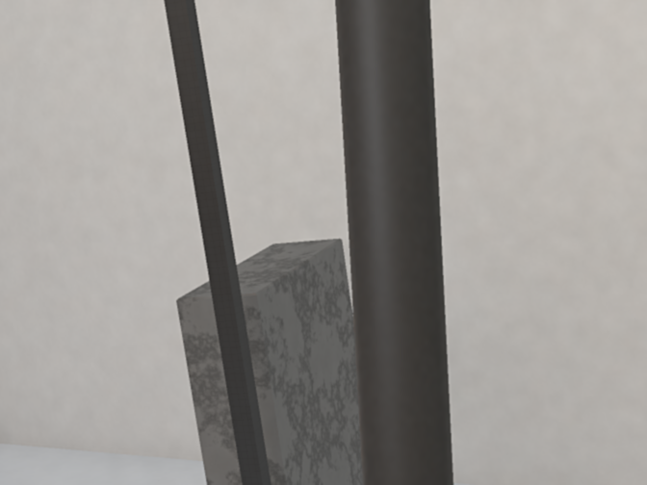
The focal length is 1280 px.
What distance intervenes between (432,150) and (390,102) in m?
0.04

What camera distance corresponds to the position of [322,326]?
2912 millimetres

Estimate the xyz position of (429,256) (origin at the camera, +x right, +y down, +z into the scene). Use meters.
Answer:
(0.063, 0.008, 0.765)

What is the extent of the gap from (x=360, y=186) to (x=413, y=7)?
0.11m

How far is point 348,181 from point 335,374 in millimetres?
2224

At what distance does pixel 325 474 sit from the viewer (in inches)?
112.72

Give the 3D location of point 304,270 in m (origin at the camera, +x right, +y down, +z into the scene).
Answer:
(-0.042, 0.063, 2.837)

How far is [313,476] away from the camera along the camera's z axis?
2.79m

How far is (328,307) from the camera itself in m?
2.96

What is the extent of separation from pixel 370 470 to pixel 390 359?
2.89 inches

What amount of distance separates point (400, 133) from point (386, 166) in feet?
0.07

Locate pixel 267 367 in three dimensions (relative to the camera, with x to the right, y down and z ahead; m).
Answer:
(-0.114, 0.253, 2.604)

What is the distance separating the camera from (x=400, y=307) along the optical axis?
76.2 centimetres

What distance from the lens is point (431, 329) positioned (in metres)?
0.77

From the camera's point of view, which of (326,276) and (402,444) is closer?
(402,444)

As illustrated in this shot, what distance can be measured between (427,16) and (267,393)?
1920 mm

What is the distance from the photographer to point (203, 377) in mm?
2657

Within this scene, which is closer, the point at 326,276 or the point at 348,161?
the point at 348,161

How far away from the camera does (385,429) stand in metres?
0.77

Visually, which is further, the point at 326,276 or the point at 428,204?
the point at 326,276

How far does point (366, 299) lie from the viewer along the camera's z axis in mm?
770
